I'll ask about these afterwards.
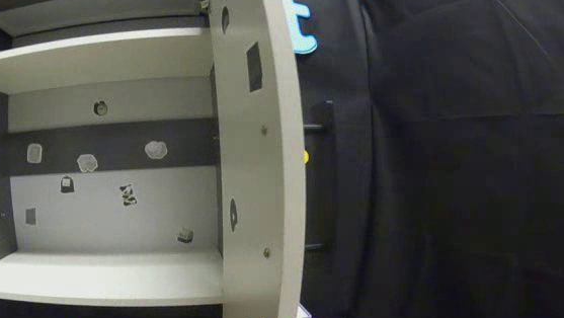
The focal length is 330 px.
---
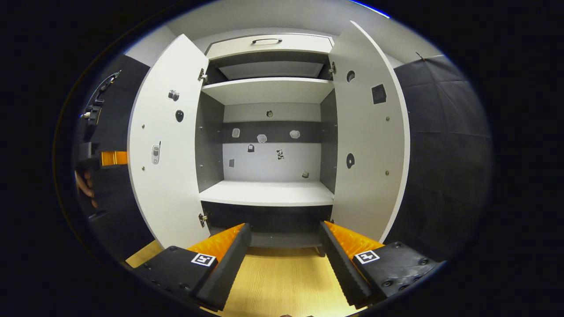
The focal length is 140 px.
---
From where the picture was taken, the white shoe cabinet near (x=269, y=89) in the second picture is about 498 mm away.
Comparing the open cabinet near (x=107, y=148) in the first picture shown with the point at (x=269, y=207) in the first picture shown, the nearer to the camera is the point at (x=269, y=207) in the first picture shown.
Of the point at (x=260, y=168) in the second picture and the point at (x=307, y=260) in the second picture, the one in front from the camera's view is the point at (x=307, y=260) in the second picture.
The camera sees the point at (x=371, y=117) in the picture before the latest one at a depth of 1132 mm.
